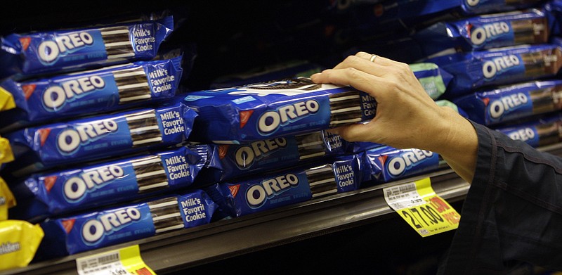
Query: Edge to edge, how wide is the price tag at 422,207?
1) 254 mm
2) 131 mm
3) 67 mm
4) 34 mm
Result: 3
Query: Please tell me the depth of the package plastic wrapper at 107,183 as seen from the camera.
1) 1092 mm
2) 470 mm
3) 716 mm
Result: 1
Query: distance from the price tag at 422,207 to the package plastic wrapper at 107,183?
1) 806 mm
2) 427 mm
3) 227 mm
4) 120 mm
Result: 2
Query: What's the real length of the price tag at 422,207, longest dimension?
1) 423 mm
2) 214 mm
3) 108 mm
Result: 3
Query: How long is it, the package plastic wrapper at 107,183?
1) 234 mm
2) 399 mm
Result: 1
